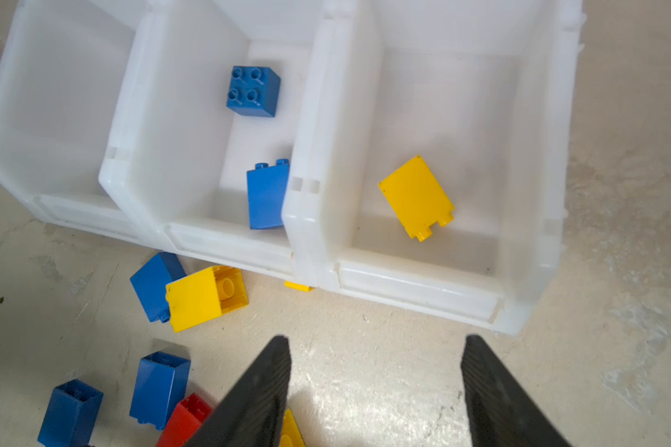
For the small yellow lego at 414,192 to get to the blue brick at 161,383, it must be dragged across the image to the left.
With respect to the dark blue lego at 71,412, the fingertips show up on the right side of the frame.
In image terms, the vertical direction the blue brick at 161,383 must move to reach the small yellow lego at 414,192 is up.
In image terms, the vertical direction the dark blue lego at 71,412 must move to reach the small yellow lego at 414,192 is up.
